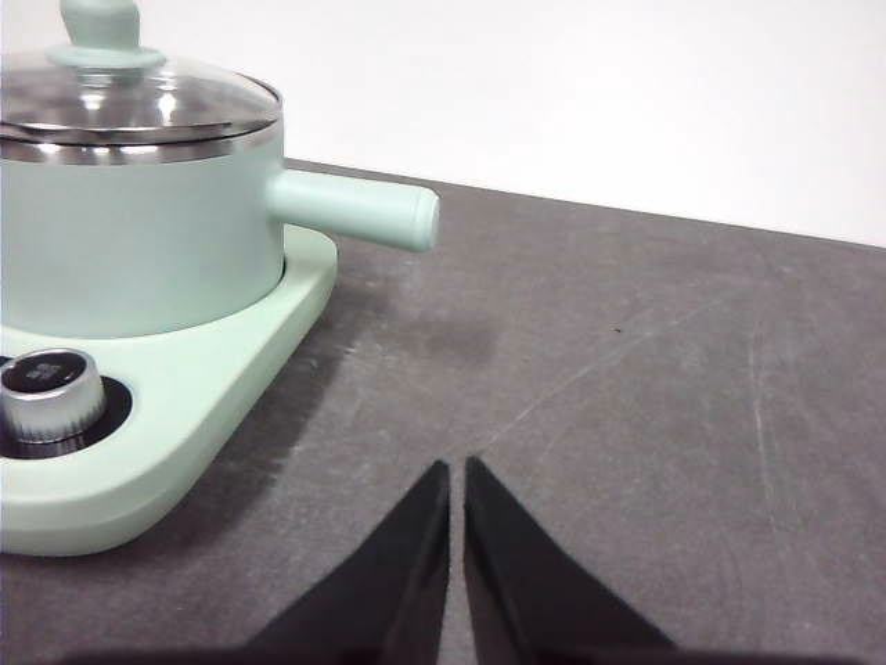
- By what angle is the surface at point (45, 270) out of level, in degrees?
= 88
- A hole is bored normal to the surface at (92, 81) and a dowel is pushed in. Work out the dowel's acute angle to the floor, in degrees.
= 81
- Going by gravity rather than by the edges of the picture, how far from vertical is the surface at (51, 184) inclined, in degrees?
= 0
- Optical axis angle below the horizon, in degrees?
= 31
